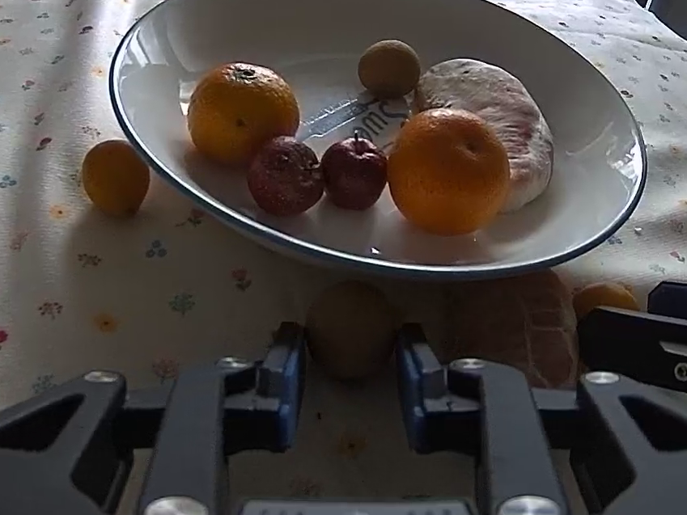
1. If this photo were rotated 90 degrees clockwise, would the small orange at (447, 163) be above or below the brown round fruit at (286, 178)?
below
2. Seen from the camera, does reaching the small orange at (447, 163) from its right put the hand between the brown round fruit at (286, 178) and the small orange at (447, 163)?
no
